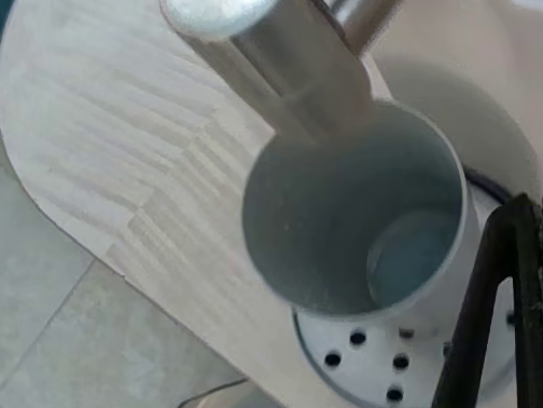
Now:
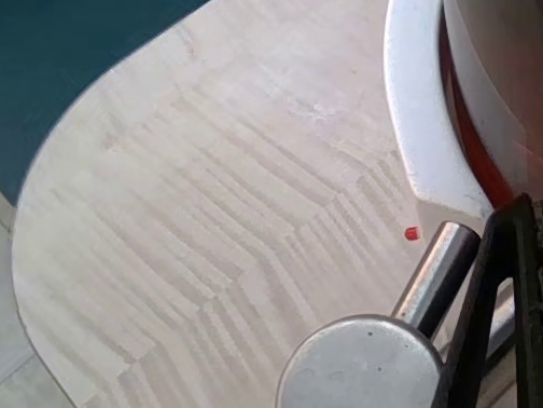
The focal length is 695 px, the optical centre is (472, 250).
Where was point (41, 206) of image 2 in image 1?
[17, 93]
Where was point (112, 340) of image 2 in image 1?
[114, 195]
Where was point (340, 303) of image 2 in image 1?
hidden
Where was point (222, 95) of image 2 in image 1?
out of view
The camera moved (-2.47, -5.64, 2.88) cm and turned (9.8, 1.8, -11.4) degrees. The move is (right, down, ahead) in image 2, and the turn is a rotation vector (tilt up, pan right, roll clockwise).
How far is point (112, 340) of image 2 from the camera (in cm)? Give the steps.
In image 1: (114, 195)
Lens distortion: small
Corrected for the turn = (114, 195) rotated by (-9.8, -1.8, 11.4) degrees = (95, 241)
Parallax in y = 241 - 340 = -99 px
Pixels from centre = 241 - 250 = -9 px
Depth = (focal length * move down - pixels from centre * move ahead) / parallax = (695 * (-5.64) - (-9) * 2.88) / (-99) = (-3919.8 - (-25.92)) / (-99) = -3893.88 / (-99) = 39.3 cm
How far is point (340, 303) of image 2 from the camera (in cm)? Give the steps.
In image 1: hidden, so can't triangulate
Depth by eye ≈ 38.6 cm
